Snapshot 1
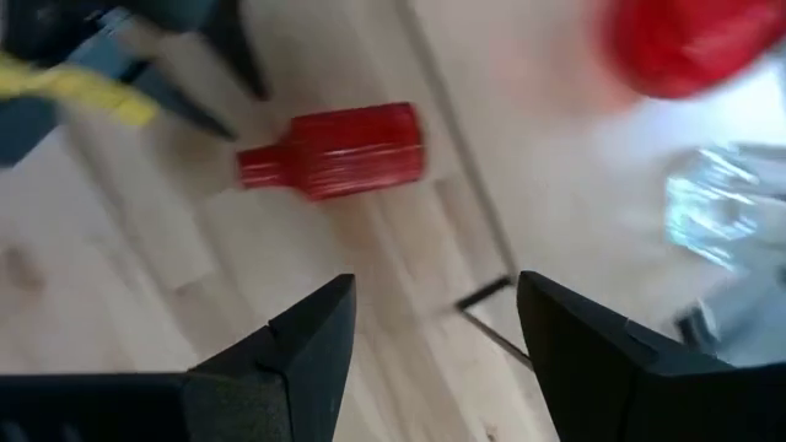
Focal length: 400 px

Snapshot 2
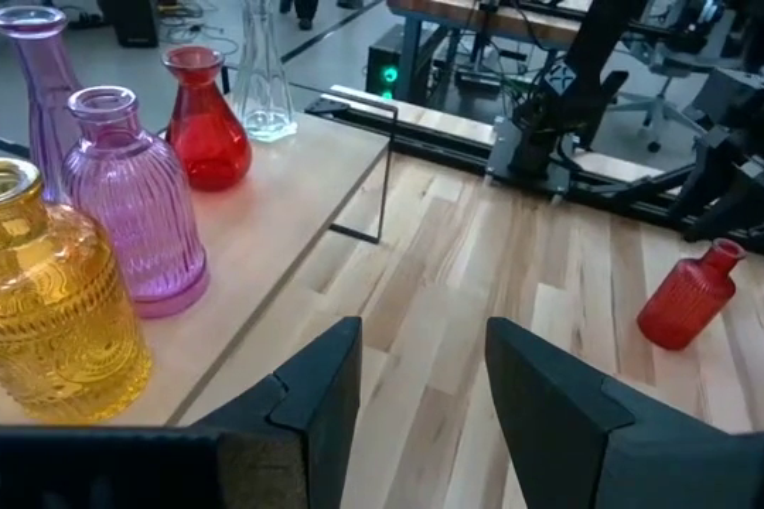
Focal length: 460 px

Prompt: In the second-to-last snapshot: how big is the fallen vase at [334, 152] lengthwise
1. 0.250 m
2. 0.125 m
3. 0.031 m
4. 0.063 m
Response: 2

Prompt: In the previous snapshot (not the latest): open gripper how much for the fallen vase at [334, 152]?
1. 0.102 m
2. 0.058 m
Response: 2

